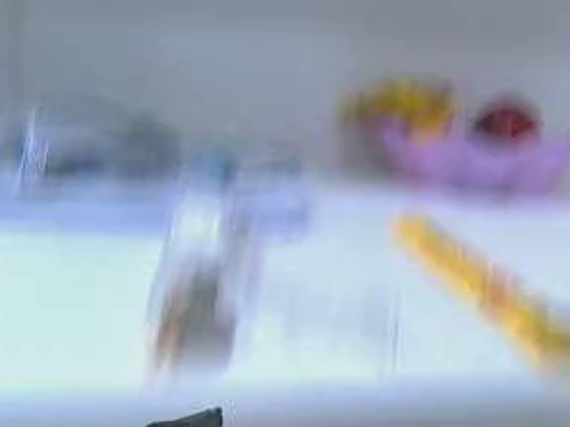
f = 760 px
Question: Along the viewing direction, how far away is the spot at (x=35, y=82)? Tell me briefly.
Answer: It's about 72.6 cm away.

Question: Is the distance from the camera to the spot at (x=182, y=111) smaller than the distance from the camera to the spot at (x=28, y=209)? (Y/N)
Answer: N

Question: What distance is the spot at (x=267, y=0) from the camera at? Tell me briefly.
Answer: Looks like 74.2 cm.

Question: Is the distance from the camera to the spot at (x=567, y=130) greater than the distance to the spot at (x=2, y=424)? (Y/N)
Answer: Y

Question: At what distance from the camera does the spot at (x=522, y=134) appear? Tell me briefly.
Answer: About 69.4 cm from the camera.

